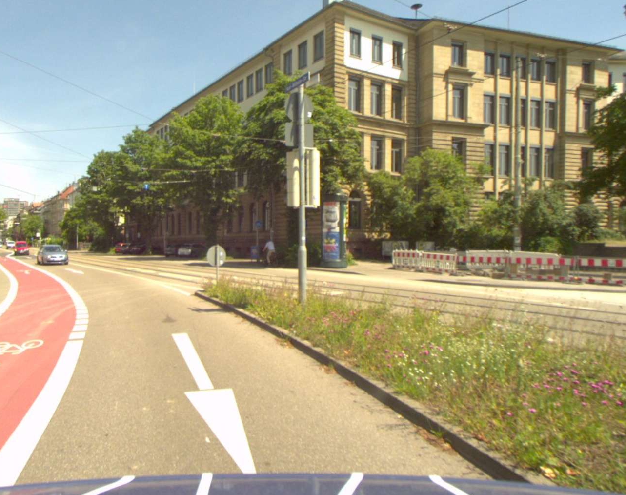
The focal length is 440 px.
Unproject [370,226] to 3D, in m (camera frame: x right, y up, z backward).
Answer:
(3.94, 1.62, -37.69)

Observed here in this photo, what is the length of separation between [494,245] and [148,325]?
25224 mm

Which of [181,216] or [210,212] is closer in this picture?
[210,212]

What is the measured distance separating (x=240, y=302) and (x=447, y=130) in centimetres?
3462

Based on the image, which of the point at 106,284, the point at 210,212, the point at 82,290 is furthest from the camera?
the point at 210,212

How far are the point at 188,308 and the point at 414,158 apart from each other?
2738 cm

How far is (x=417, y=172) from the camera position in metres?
33.2

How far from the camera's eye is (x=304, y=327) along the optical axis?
7214 millimetres

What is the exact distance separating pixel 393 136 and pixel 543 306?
2839cm

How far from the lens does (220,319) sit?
9.33 meters

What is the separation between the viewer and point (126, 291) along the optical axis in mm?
14285

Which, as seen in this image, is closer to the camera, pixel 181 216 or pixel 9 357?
pixel 9 357

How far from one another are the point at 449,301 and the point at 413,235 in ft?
69.5

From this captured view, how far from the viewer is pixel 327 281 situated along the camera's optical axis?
745 inches

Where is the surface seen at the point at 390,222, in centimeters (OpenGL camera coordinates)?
(506, 182, -3506)

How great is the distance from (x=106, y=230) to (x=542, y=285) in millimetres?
68576

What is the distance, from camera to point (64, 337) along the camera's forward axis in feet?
23.7

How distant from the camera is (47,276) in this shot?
65.3 ft

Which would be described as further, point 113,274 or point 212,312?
point 113,274

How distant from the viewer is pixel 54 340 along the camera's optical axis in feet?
23.0

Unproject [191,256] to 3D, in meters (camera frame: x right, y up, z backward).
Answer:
(-12.49, -0.91, -43.20)

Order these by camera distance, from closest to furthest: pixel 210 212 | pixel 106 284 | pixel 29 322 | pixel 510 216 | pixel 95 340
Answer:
pixel 95 340 → pixel 29 322 → pixel 106 284 → pixel 510 216 → pixel 210 212

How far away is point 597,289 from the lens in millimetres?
18791
